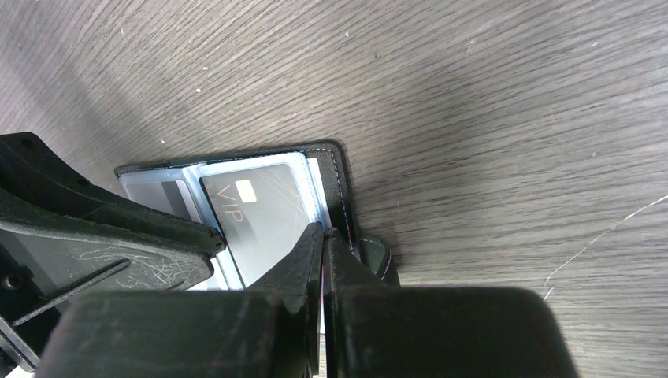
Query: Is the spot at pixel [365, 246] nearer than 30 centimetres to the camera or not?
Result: yes
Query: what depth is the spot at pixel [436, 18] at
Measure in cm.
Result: 10.1 centimetres
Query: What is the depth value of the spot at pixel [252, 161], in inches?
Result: 6.0 inches
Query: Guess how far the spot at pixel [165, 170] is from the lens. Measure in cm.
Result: 18.3 centimetres
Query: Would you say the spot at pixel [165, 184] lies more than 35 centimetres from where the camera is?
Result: no
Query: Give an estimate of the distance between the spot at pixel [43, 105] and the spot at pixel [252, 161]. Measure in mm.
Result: 177 millimetres
